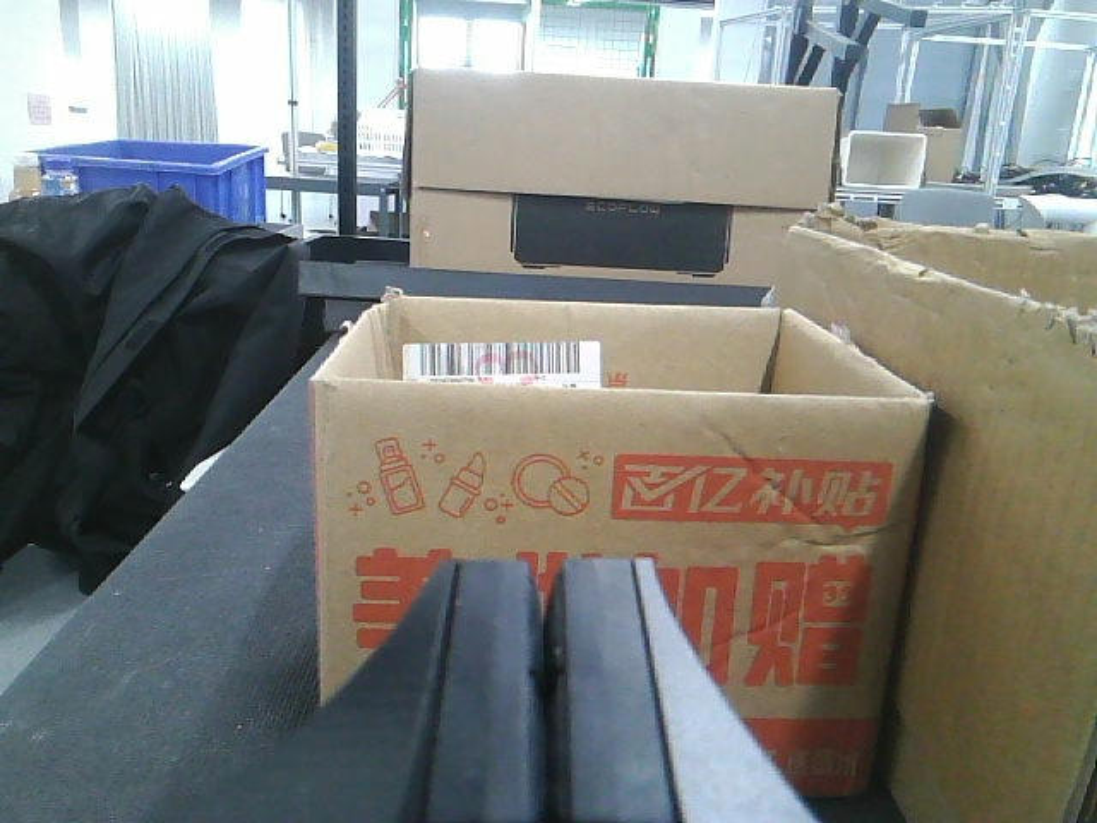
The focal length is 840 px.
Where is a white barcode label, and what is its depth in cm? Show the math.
Location: (501, 359)
Edges: (403, 364), (600, 364)
Apparent size = 600 - 403 = 197 px
True size ≈ 9.5 cm
Distance from the camera = focal length × true size / apparent size = 840 × 9.5 / 197 = 40.5 cm
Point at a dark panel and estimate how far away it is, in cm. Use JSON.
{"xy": [616, 230], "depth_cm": 93.5}
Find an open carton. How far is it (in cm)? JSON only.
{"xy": [616, 515], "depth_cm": 27.3}
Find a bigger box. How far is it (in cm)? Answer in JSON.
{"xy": [616, 129], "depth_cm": 91.0}
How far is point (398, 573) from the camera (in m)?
0.28
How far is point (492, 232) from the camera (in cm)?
92.9
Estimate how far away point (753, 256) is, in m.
0.95
